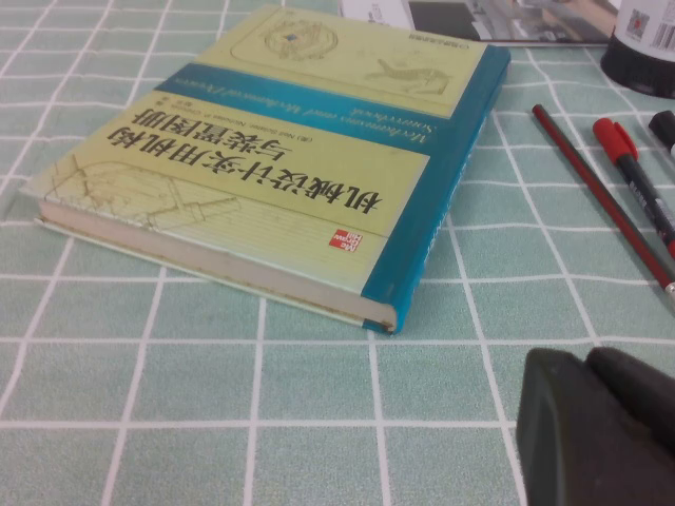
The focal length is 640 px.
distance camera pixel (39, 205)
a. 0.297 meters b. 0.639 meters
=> a
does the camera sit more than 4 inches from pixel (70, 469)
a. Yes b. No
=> a
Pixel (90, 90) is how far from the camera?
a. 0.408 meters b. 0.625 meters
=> a
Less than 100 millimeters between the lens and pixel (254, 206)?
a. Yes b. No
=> b
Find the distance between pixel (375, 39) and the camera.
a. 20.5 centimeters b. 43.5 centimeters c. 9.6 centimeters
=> b
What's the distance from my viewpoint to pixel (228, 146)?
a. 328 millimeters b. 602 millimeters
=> a
